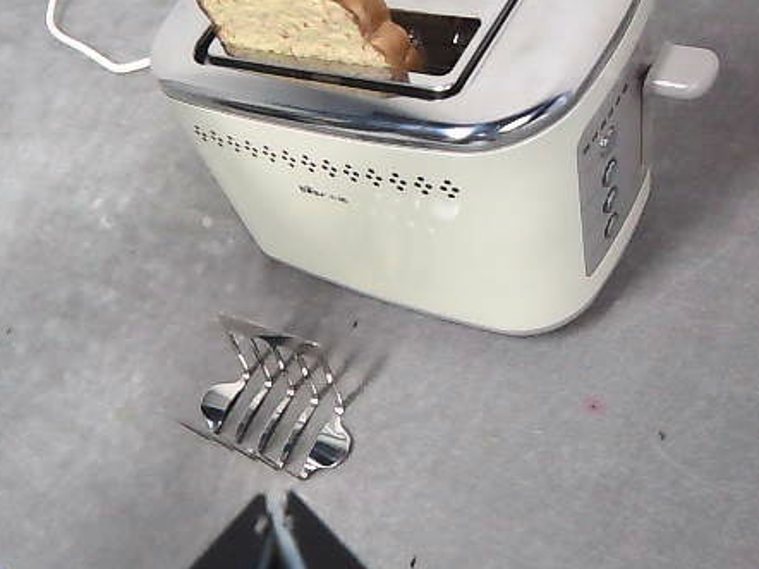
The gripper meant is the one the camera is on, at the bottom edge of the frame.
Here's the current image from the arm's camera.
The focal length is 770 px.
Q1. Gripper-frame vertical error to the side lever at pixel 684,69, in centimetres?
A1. Up: 6.9 centimetres.

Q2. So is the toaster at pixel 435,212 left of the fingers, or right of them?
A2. Right.

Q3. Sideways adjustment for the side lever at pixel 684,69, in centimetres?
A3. Right: 18.6 centimetres.

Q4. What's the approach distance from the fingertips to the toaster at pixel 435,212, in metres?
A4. 0.277 metres.

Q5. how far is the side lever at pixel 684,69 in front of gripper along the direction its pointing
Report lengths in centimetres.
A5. 27.7 centimetres.

